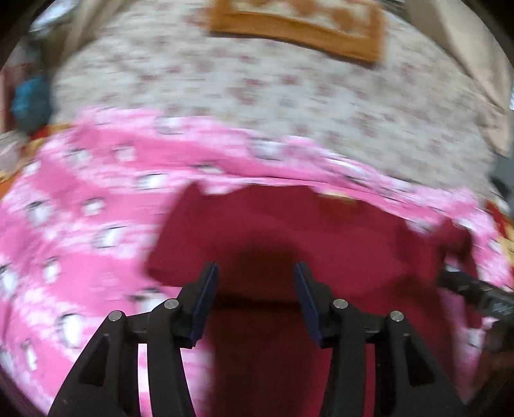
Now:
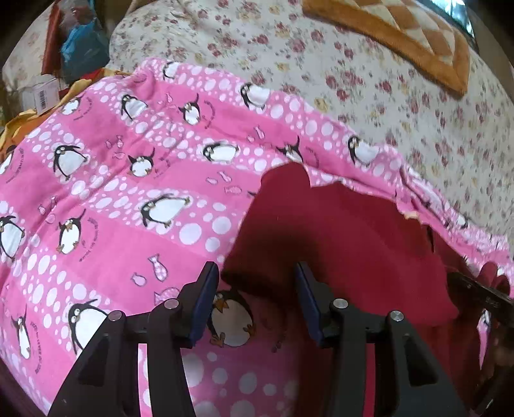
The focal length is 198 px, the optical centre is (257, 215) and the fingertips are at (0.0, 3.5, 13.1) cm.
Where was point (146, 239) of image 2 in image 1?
[103, 261]
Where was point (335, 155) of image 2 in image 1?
[246, 159]
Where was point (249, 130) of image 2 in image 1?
[172, 156]
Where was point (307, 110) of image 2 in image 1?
[215, 127]
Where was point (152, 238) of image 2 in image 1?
[106, 260]
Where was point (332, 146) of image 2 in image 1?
[242, 152]
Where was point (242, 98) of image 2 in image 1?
[161, 130]
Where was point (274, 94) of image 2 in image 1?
[186, 120]
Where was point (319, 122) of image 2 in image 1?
[227, 134]
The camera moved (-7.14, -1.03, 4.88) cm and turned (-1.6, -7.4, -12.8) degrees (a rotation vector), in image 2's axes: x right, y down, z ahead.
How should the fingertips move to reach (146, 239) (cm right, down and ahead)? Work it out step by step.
In image 1: (103, 261)
Lens distortion: too large to triangulate
Depth by eye ≈ 15.6 cm
Right of the camera ≈ -9.8 cm
Down from the camera ≈ 2.1 cm
Offset = (right, down, depth) - fingertips = (-9.8, 2.1, 15.6) - (0.0, 3.5, 13.1) = (-9.8, -1.4, 2.5) cm
Between the fingers? no
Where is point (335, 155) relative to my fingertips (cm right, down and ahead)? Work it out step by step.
In image 1: (246, 159)
Lens distortion: too large to triangulate
Depth by eye ≈ 27.8 cm
Right of the camera ≈ 12.1 cm
Down from the camera ≈ -9.3 cm
Offset = (right, down, depth) - fingertips = (12.1, -9.3, 27.8) - (0.0, 3.5, 13.1) = (12.1, -12.8, 14.7) cm
Between the fingers? no
